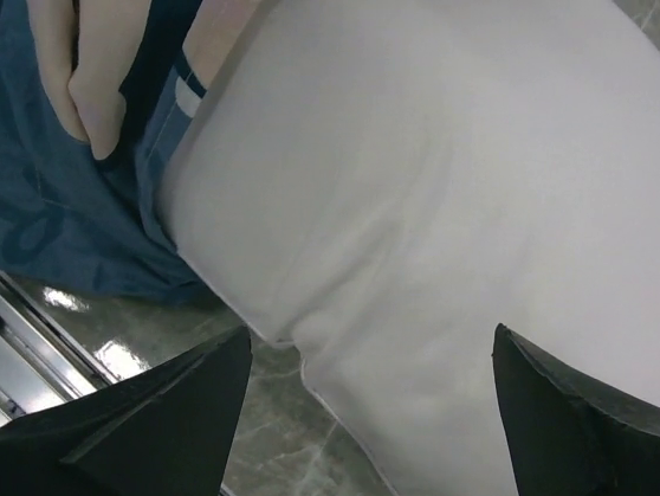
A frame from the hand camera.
If the gripper is at the image centre, which way, right or left, must it move in the image to reach the blue cloth seen at 81,230?
Options: left | right

left

Which side of the blue cloth seen at 81,230 do I nudge, left or right, so it ends up closer to the middle of the image?
Options: right | left

left

